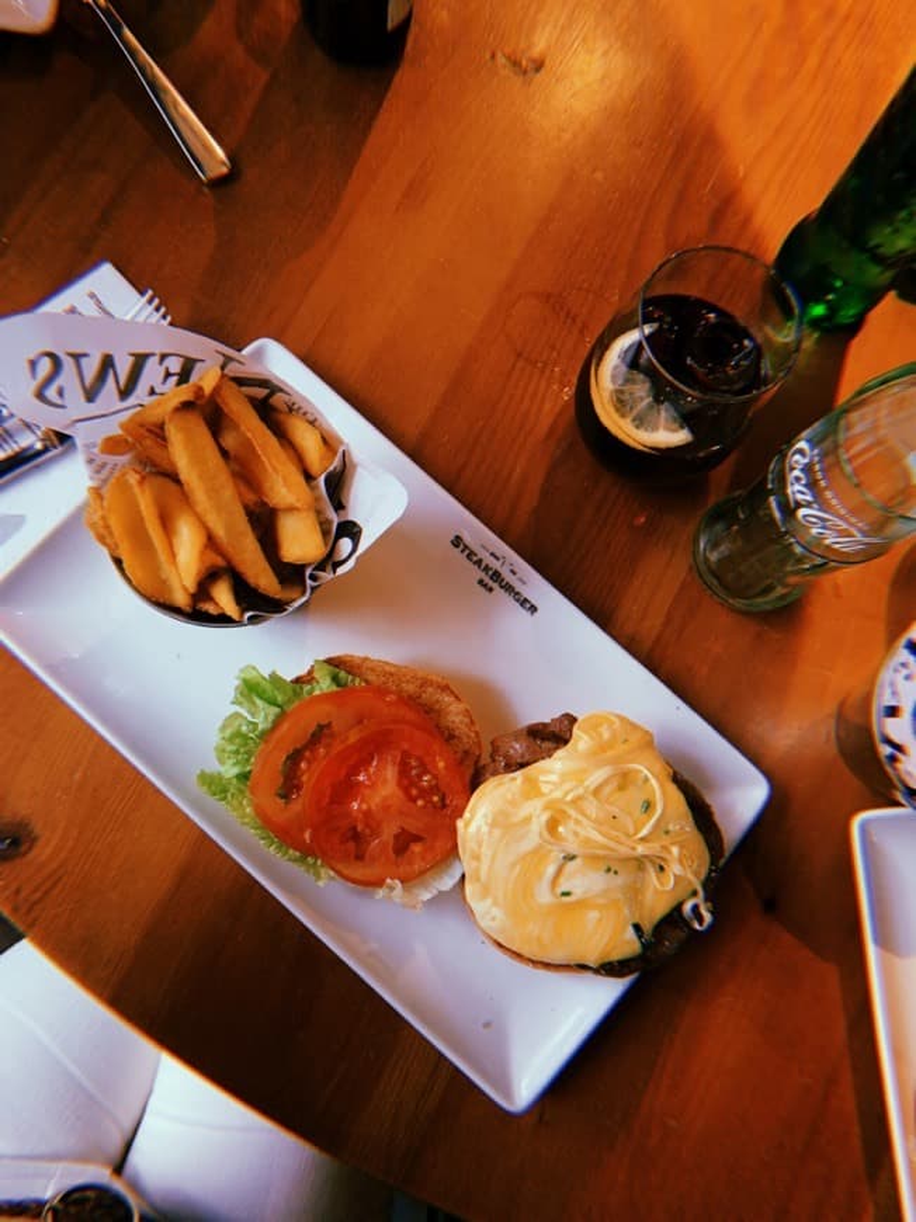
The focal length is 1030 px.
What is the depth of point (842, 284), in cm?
46.9
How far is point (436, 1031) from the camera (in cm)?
45.1
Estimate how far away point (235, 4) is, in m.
0.510
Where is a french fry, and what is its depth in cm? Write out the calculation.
Pixel: (217, 497)
Edge pixels: (173, 412), (270, 597)
Span in the image = √((270 - 173)² + (597 - 412)²) = 209 px
Real span ≈ 8.4 cm
Depth = focal length · real span / span in the image = 1030 · 8.4 / 209 = 41.4 cm
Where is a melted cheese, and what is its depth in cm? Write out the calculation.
Pixel: (582, 850)
Edge pixels: (481, 923), (675, 785)
Span in the image = √((675 - 481)² + (923 - 785)²) = 238 px
Real span ≈ 9.8 cm
Depth = focal length · real span / span in the image = 1030 · 9.8 / 238 = 42.4 cm
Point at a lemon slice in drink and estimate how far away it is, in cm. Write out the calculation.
Pixel: (634, 401)
Edge pixels: (604, 353), (663, 448)
Span in the image = √((663 - 604)² + (448 - 353)²) = 112 px
Real span ≈ 4.8 cm
Depth = focal length · real span / span in the image = 1030 · 4.8 / 112 = 44.1 cm
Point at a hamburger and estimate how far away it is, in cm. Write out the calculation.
Pixel: (460, 811)
Edge pixels: (224, 726), (708, 891)
Span in the image = √((708 - 224)² + (891 - 726)²) = 511 px
Real span ≈ 22.1 cm
Depth = focal length · real span / span in the image = 1030 · 22.1 / 511 = 44.5 cm
